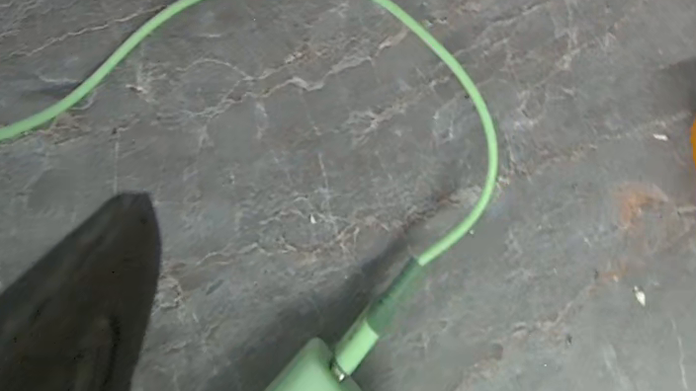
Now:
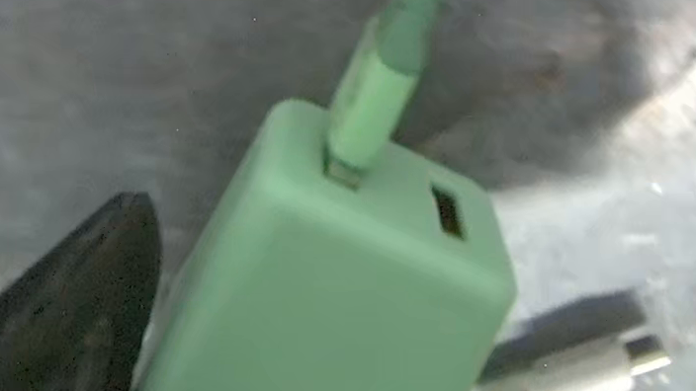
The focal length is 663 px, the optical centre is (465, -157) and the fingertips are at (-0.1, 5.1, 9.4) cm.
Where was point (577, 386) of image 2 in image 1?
out of view
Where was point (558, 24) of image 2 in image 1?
[498, 328]
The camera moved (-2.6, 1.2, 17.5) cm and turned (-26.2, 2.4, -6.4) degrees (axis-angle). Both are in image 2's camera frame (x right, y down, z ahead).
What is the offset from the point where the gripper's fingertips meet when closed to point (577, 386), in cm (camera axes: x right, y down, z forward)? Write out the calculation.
Match in image 1: out of view, so can't triangulate
Depth ≈ 12.1 cm
Right of the camera ≈ 2.1 cm
Down from the camera ≈ 9.3 cm
From the fingertips = (right, down, depth) - fingertips = (2.1, 9.3, 12.1) - (-0.1, 5.1, 9.4) = (2.2, 4.2, 2.7) cm
Is that point where the fingertips would close? no
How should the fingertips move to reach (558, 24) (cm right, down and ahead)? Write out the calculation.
Match in image 1: (498, 328)
Lens distortion: small, but non-square pixels can throw off triangulation
Depth ≈ 11.2 cm
Right of the camera ≈ 1.6 cm
Down from the camera ≈ 2.8 cm
From the fingertips = (right, down, depth) - fingertips = (1.6, 2.8, 11.2) - (-0.1, 5.1, 9.4) = (1.7, -2.3, 1.8) cm
Is that point where the fingertips would close? no
